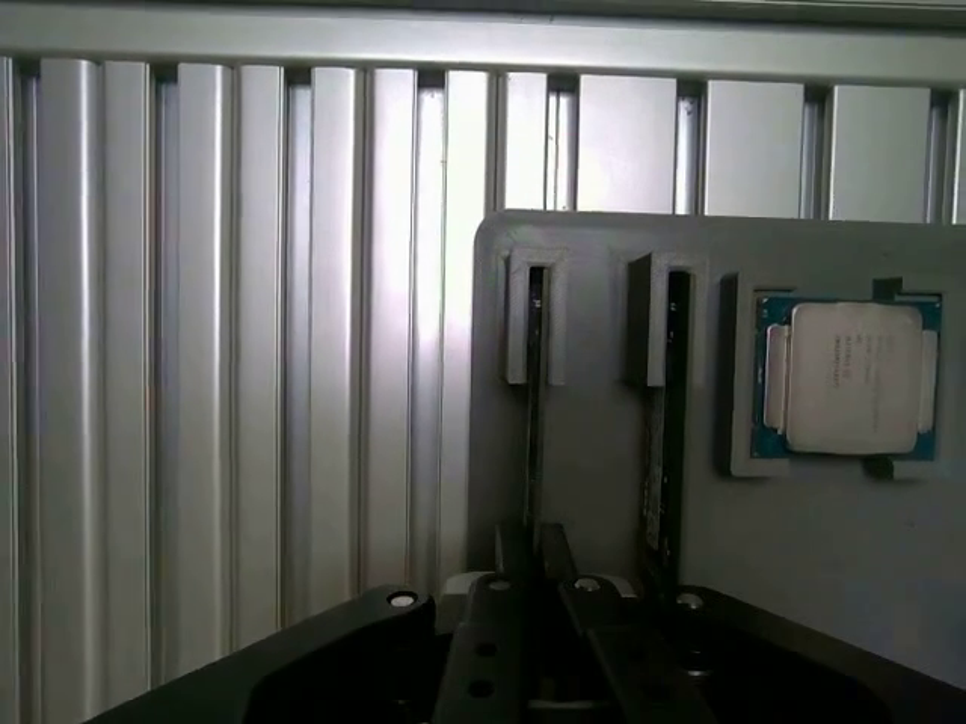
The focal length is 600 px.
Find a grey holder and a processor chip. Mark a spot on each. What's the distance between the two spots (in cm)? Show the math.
Grey holder: at (604, 500), depth ~ 17.6 cm
Processor chip: at (846, 379), depth ~ 16.3 cm
Offset across the image ~ 7.4 cm
Depth offset = 17.6 - 16.3 = 1.3 cm
Distance = sqrt(offset across the image**2 + depth offset**2) = sqrt(7.4**2 + 1.3**2) = 7.5 cm
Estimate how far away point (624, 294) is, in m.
0.17
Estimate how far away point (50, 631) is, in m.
0.18
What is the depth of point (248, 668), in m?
0.08
